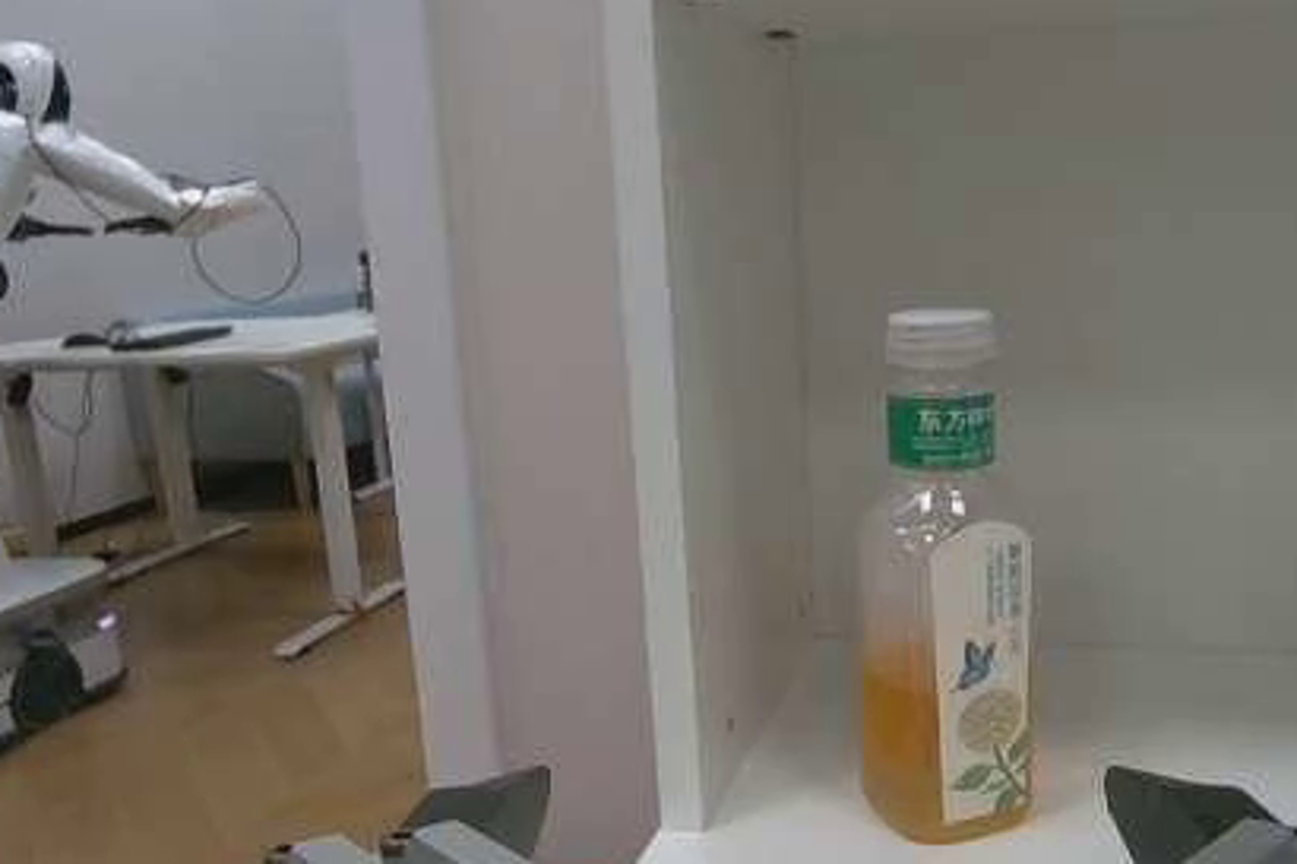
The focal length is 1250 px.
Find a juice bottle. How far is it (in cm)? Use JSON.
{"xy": [947, 580], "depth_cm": 45.7}
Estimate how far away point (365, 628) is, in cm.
305.1
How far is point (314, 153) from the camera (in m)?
5.11
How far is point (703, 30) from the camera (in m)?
0.49
